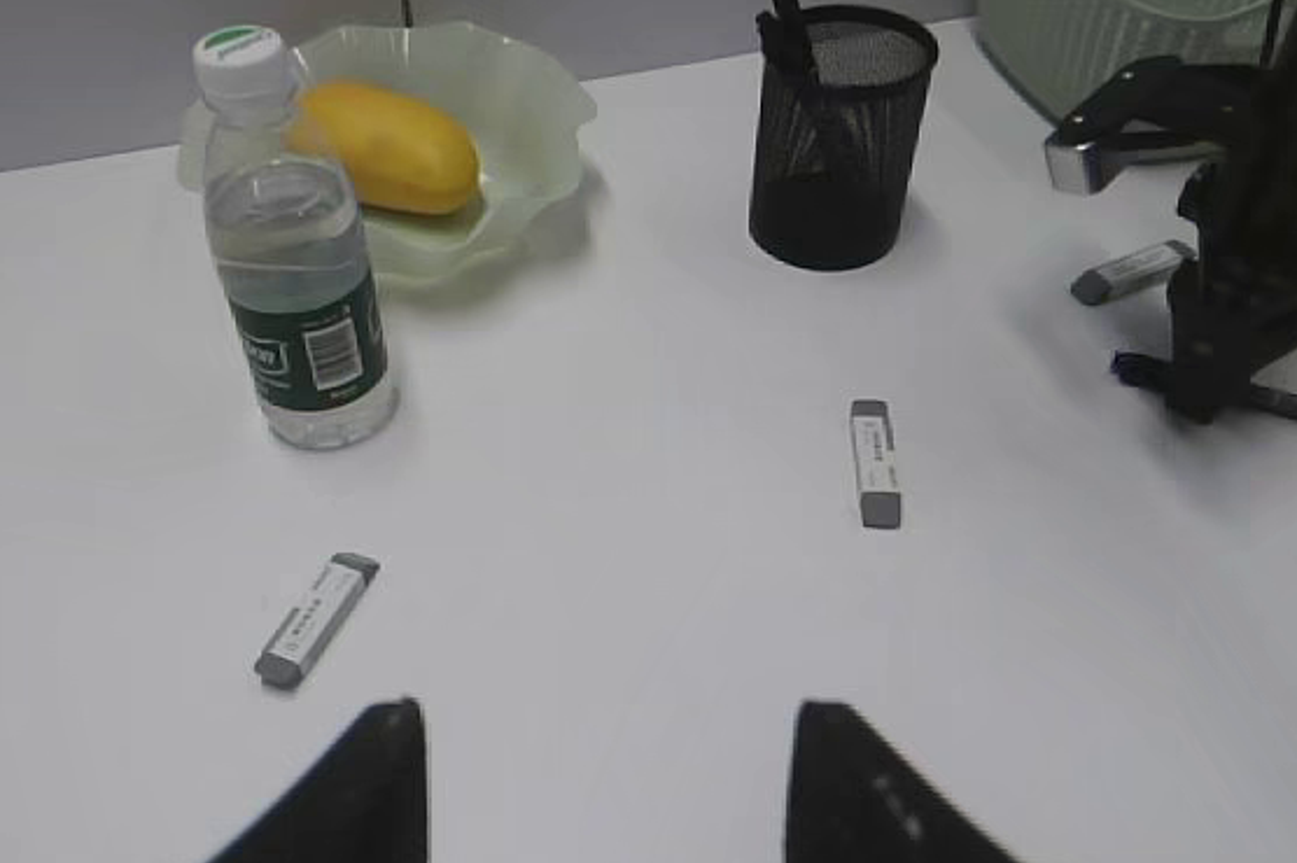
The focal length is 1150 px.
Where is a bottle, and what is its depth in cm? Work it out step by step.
Pixel: (285, 232)
Edges: (223, 28), (350, 441)
Apparent span = sqrt((350 - 223)**2 + (441 - 28)**2) = 432 px
True span ~ 17.2 cm
Distance from the camera = focal length * true span / apparent span = 1150 * 17.2 / 432 = 45.8 cm
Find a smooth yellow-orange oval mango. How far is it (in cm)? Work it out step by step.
Pixel: (409, 157)
Edges: (369, 203), (404, 96)
Apparent span = sqrt((404 - 369)**2 + (203 - 96)**2) = 113 px
True span ~ 5.9 cm
Distance from the camera = focal length * true span / apparent span = 1150 * 5.9 / 113 = 60.0 cm
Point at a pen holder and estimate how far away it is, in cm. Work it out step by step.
Pixel: (840, 131)
Edges: (804, 267), (862, 8)
Apparent span = sqrt((862 - 804)**2 + (267 - 8)**2) = 265 px
True span ~ 12.5 cm
Distance from the camera = focal length * true span / apparent span = 1150 * 12.5 / 265 = 54.2 cm
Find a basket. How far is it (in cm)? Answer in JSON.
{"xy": [1062, 22], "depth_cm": 63.0}
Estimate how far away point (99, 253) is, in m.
0.608
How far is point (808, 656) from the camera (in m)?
0.425
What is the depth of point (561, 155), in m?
0.608
